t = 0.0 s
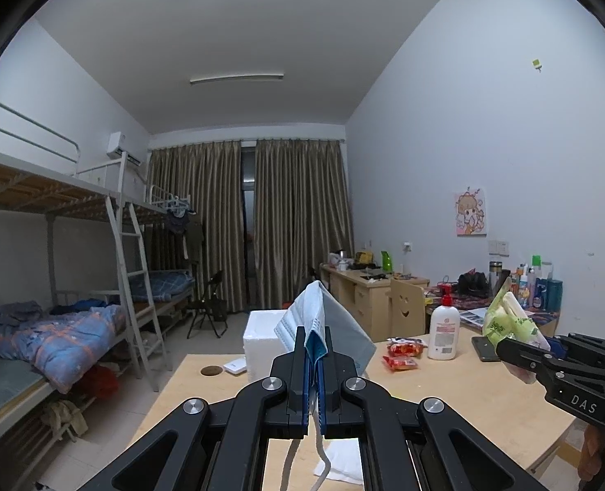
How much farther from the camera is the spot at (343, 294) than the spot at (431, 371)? 2.19 m.
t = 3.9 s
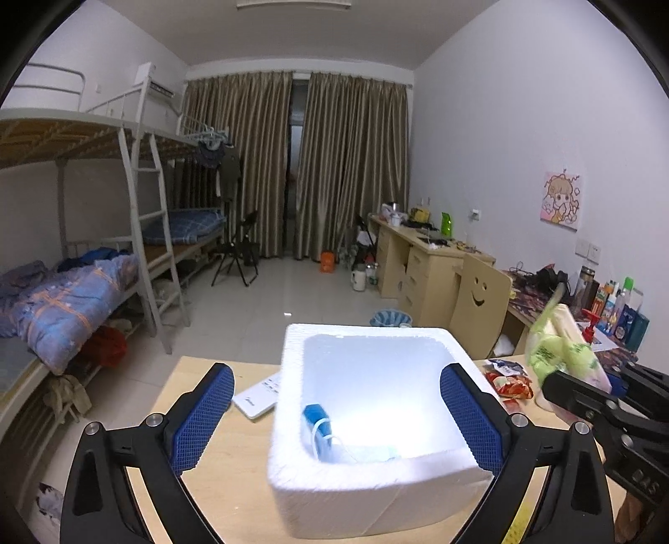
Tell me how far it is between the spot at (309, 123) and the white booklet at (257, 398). 3.49 m.
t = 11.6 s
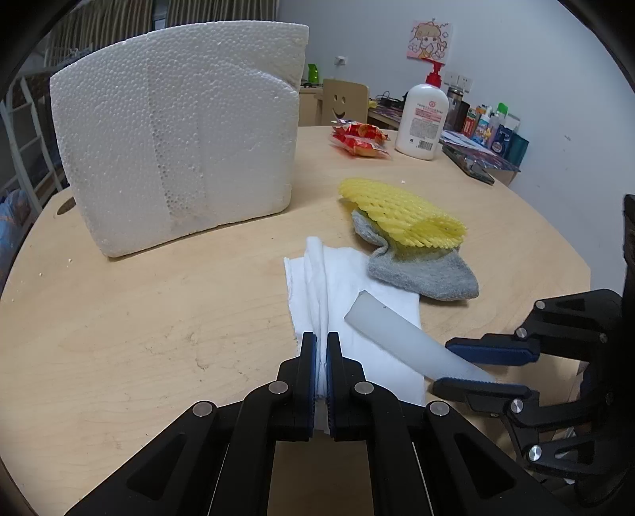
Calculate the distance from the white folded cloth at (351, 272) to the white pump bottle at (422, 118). 0.35 m.
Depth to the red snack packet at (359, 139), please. 0.32 m.
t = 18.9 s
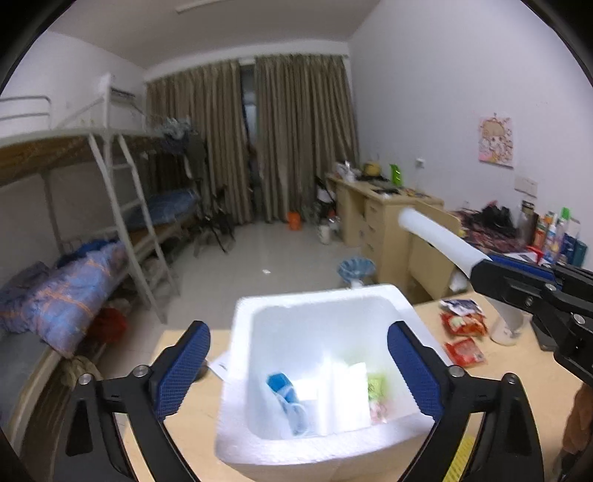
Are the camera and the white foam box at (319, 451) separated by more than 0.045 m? Yes.
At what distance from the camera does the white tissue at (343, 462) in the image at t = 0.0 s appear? 0.25 m.
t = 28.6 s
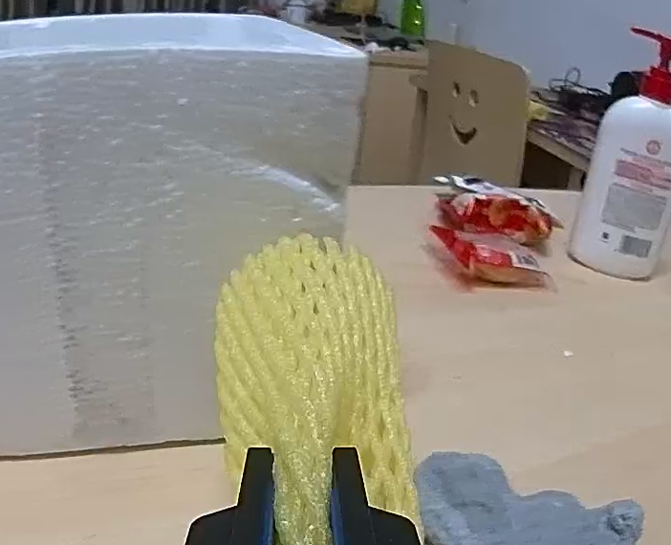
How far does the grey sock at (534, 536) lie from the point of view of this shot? 0.19 m.
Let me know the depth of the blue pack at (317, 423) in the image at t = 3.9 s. 0.20 m.
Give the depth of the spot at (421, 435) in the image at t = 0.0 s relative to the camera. 0.05 m.
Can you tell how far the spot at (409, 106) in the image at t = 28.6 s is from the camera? 1.71 m.
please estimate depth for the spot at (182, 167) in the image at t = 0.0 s 3.66 m.
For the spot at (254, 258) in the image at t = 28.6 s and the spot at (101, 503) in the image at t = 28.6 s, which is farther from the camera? The spot at (101, 503) in the image at t = 28.6 s.
